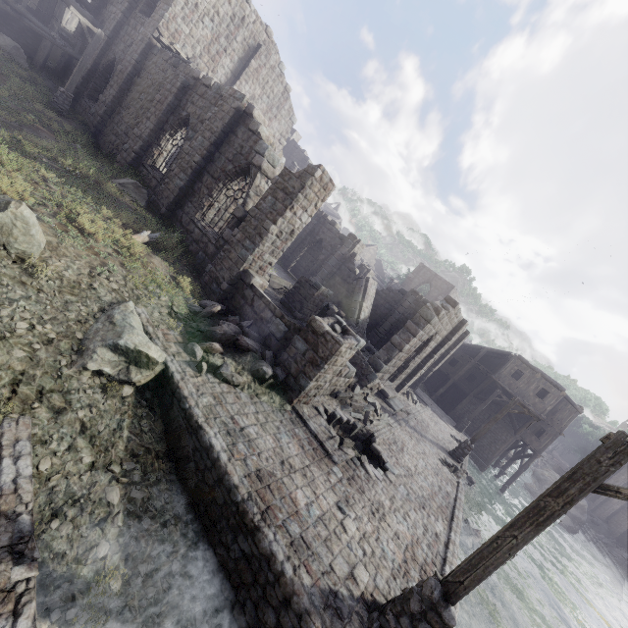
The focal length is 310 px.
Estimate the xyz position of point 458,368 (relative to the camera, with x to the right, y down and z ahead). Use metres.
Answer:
(16.20, 6.10, 35.16)

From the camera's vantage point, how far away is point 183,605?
468cm

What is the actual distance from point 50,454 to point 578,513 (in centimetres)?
5477

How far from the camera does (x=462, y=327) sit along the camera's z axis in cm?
2048

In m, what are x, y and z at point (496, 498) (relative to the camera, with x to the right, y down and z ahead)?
(14.44, 14.67, 24.91)

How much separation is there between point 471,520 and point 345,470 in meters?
13.6

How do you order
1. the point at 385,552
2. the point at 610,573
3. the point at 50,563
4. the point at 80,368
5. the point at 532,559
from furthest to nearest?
the point at 610,573 > the point at 532,559 > the point at 385,552 > the point at 80,368 > the point at 50,563

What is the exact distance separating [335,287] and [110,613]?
22.8m

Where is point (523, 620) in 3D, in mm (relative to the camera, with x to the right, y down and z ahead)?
(8543, 12505, 12805)

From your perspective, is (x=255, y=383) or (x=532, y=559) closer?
(x=255, y=383)

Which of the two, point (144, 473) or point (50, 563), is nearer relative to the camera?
point (50, 563)

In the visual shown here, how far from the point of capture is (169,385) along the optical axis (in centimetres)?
648

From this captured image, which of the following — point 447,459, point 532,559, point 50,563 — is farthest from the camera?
point 532,559

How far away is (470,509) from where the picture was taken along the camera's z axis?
18406 millimetres

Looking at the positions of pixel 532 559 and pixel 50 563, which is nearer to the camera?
pixel 50 563

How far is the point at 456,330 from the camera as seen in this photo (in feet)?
67.5

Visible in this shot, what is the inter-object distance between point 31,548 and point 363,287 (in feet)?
73.3

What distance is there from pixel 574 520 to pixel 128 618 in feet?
173

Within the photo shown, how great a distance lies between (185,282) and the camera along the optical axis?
33.7ft

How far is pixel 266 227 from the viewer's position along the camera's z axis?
10.7 m

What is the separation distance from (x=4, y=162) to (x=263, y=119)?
8.76 m

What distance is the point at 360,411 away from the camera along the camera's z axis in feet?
41.3

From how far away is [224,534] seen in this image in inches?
206
